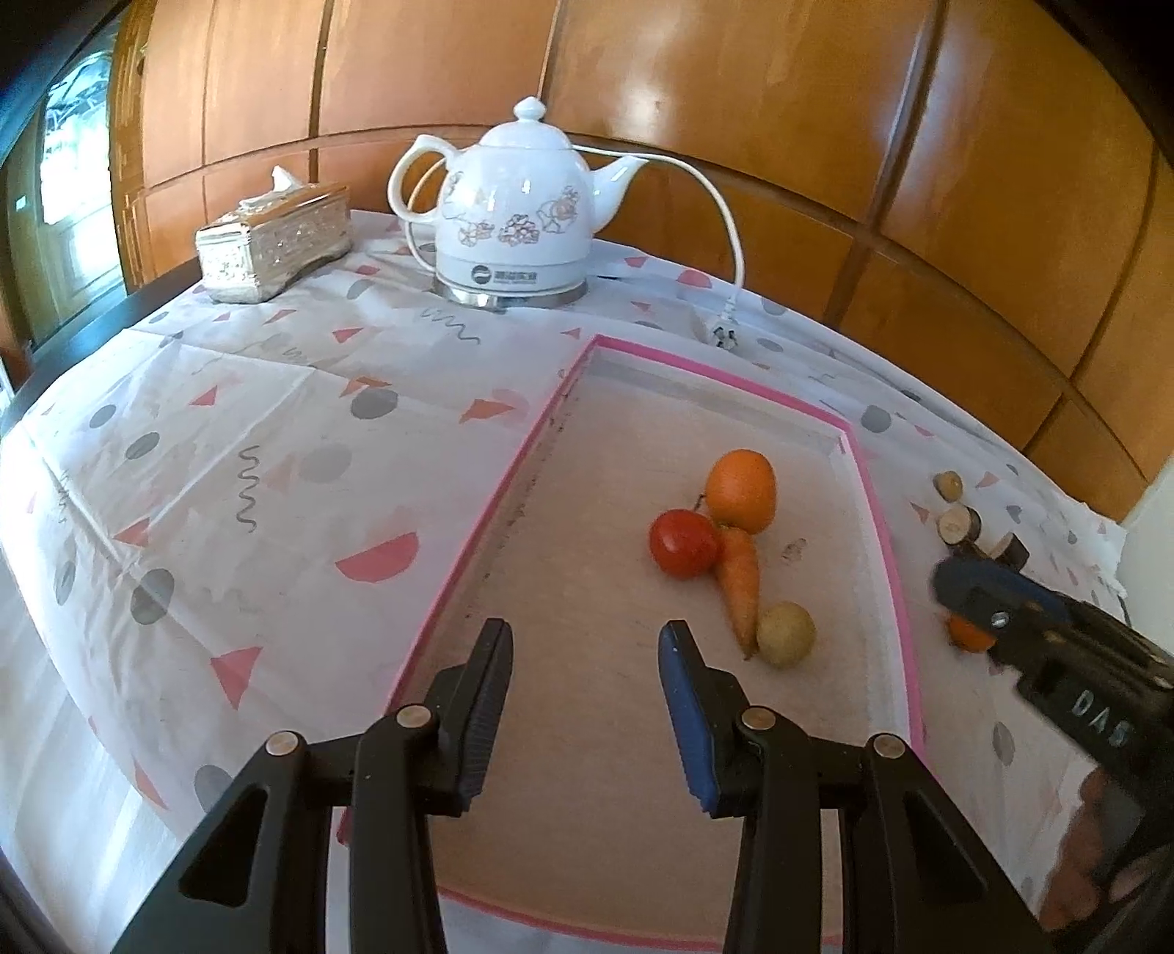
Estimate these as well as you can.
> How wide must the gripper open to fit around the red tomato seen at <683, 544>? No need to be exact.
3 cm or so.
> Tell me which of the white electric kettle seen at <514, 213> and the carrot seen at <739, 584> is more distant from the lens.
I'd go with the white electric kettle.
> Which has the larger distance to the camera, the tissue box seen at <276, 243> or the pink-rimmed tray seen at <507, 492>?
It's the tissue box.
